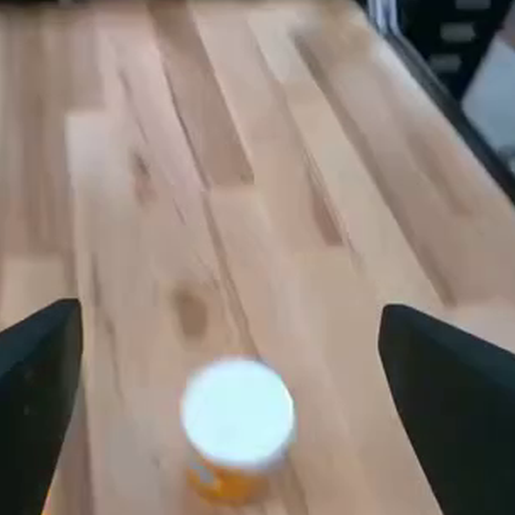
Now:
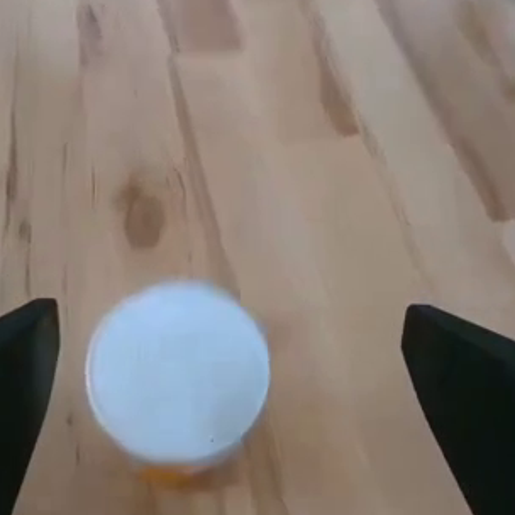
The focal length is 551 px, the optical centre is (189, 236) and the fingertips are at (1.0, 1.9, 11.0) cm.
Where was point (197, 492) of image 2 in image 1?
[247, 509]
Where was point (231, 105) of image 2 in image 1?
[249, 227]
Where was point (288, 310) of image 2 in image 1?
[302, 376]
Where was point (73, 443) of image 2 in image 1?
[160, 479]
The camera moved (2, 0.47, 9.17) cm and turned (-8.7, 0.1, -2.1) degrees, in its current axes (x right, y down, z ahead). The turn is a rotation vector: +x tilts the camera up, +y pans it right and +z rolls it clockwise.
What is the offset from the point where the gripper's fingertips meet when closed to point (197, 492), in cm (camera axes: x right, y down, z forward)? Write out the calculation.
Match in image 1: (247, 509)
Lens distortion: small
With the camera's turn undone = (247, 509) rotated by (8.7, -0.1, 2.1) degrees = (235, 413)
Disparity in y = 413 - 492 = -79 px
Pixels from centre = 413 - 236 = 177 px
Depth = (focal length * move down - pixels from centre * move ahead) / disparity = (551 * 0.47 - 177 * 9.17) / (-79) = (258.97 - 1623.09) / (-79) = -1364.12 / (-79) = 17.3 cm
Right of the camera = (x - centre x) * depth / focal length = (197 - 189) * 17.3 / 551 = 0.3 cm
Down from the camera = (y - centre y) * depth / focal length = (492 - 236) * 17.3 / 551 = 8.0 cm
From the fingertips = (right, down, depth) - fingertips = (0.3, 8.0, 17.3) - (1.0, 1.9, 11.0) = (-0.7, 6.1, 6.3) cm
Would closing now pinch that exact spot? no
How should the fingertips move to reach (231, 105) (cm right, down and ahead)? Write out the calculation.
Match in image 1: (249, 227)
Lens distortion: small
With the camera's turn undone = (249, 227) rotated by (8.7, -0.1, 2.1) degrees = (251, 145)
Disparity in y = 145 - 105 = 40 px
Pixels from centre = 145 - 236 = -91 px
Depth = (focal length * move down - pixels from centre * move ahead) / disparity = (551 * 0.47 - (-91) * 9.17) / 40 = (258.97 - (-834.47)) / 40 = 1093.44 / 40 = 27.3 cm
Right of the camera = (x - centre x) * depth / focal length = (231 - 189) * 27.3 / 551 = 2.1 cm
Down from the camera = (y - centre y) * depth / focal length = (105 - 236) * 27.3 / 551 = -6.5 cm
From the fingertips = (right, down, depth) - fingertips = (2.1, -6.5, 27.3) - (1.0, 1.9, 11.0) = (1.1, -8.4, 16.3) cm
Would closing now pinch that exact spot? no
